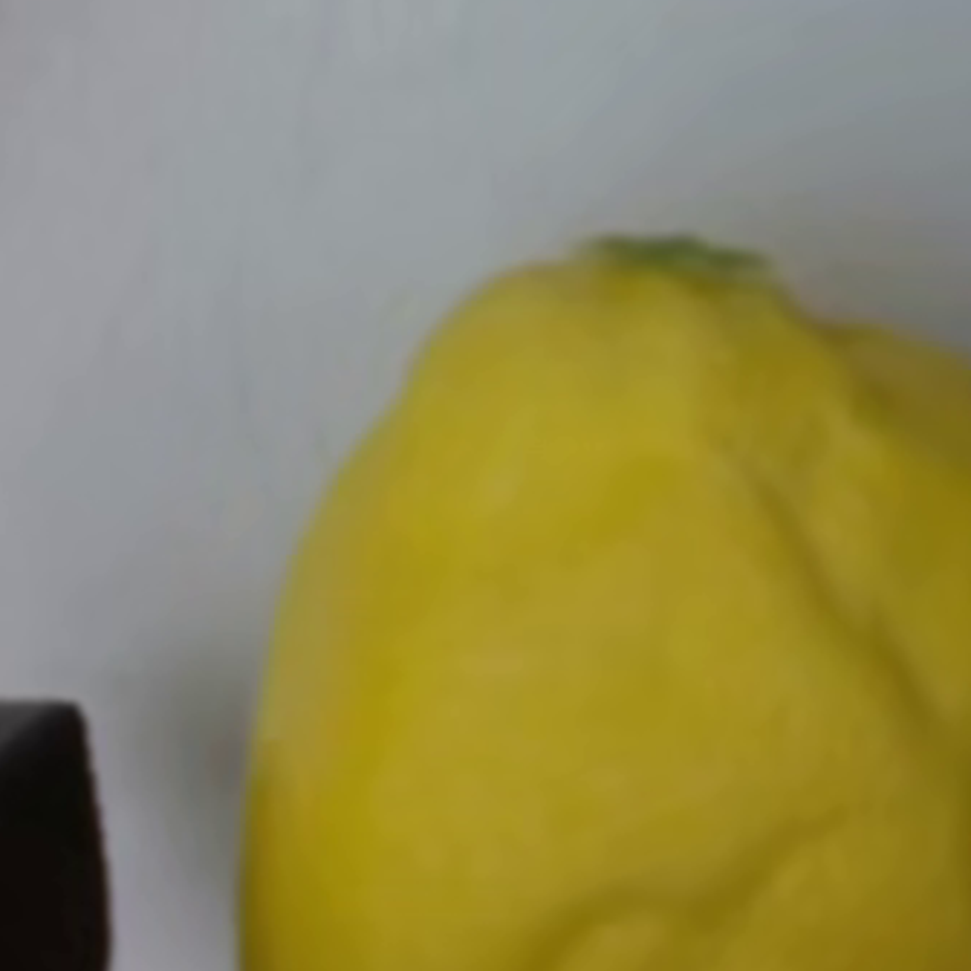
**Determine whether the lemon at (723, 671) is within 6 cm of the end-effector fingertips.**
Yep.

